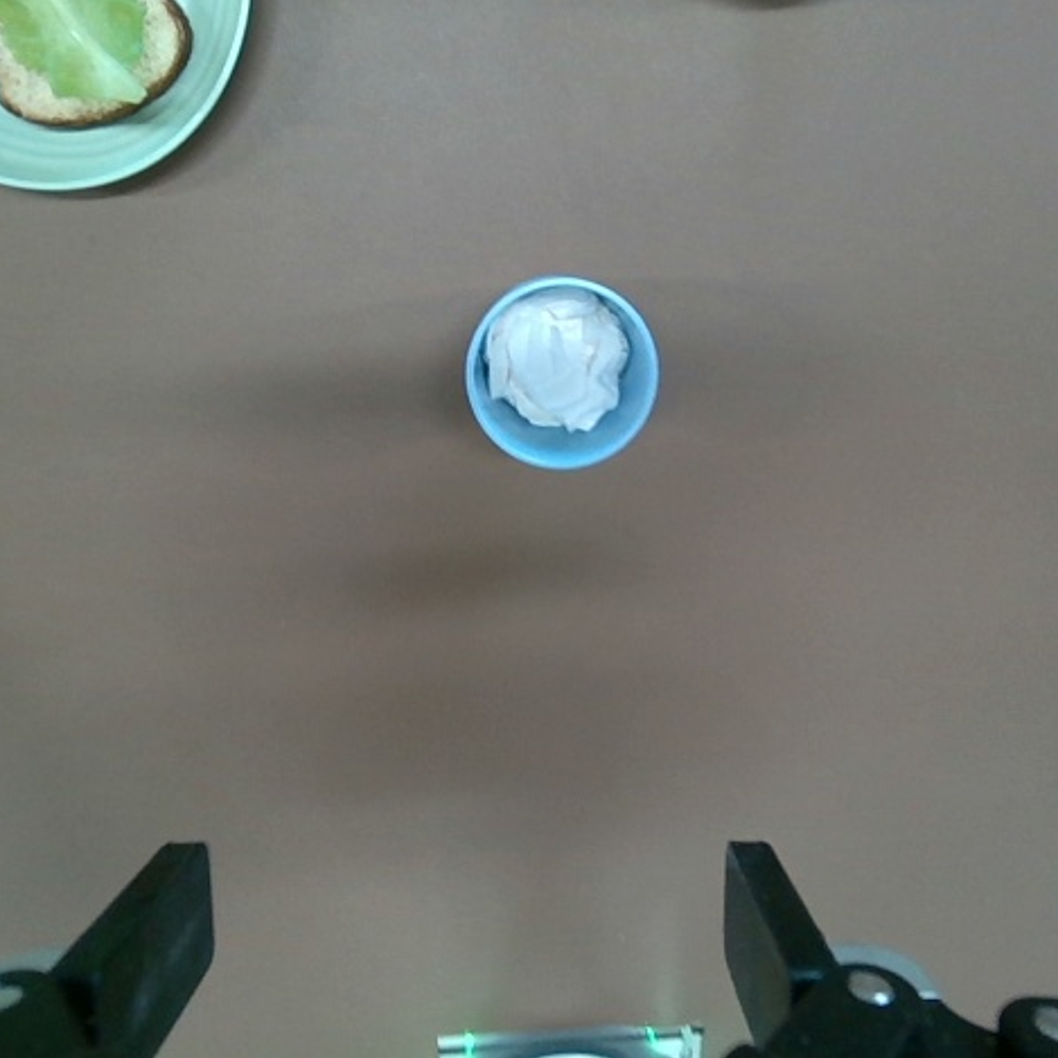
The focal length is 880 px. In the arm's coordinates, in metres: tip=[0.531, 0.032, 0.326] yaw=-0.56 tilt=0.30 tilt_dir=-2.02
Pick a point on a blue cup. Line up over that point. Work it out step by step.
Blue cup: at (547, 447)
Where the gripper would land: (483, 415)
Error right in the picture ≈ 0.028 m
Error up in the picture ≈ 0.004 m
Picture right, in the arm's axes = (cos(yaw), sin(yaw)) = (cos(-0.56), sin(-0.56)) = (0.847, -0.531)
Picture up, in the arm's axes = (-sin(yaw), cos(yaw)) = (0.531, 0.847)
Move = error right * picture right + error up * picture up = 0.028 * (0.847, -0.531) + 0.004 * (0.531, 0.847) = (0.026, -0.011) m
Goal = tip + move = (0.531, 0.032) + (0.026, -0.011) = (0.557, 0.021) m
Length of the move = sqrt(0.026^2 + (-0.011)^2) = 0.028 m
Lined up to begin with (within 0.02 m)? 0.028 >= 0.02, so no
